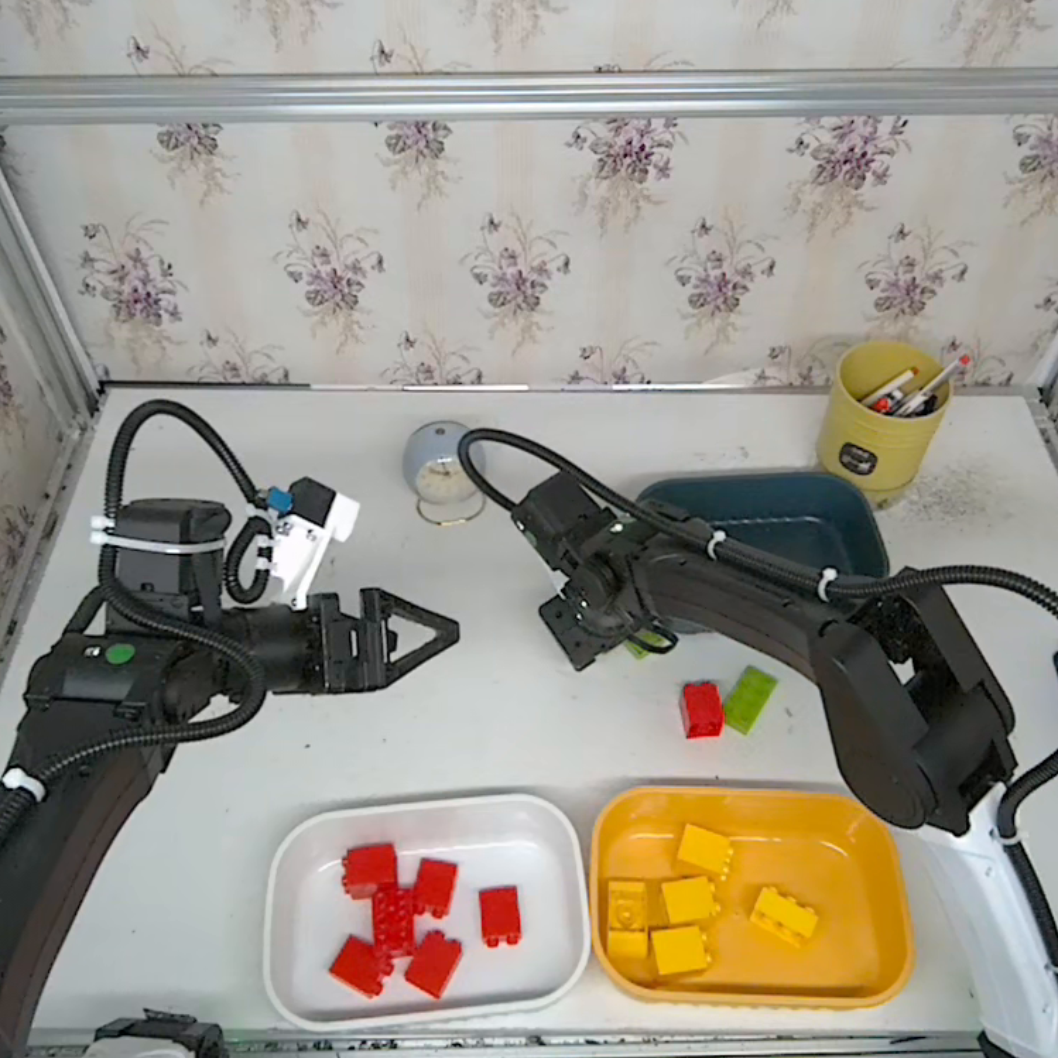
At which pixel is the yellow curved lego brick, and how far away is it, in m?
(626, 906), 0.851 m
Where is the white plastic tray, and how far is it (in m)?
(377, 911), 0.814 m
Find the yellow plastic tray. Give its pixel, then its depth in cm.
(705, 899), 82.9 cm
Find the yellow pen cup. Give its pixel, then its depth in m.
(889, 404), 1.082 m
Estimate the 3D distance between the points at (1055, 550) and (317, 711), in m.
0.794
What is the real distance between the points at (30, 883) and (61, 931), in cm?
3.5
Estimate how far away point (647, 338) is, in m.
1.250
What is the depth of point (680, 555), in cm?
71.5
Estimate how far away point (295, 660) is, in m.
0.675
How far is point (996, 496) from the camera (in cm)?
115.1
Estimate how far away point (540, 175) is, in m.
1.105
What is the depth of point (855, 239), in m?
1.150
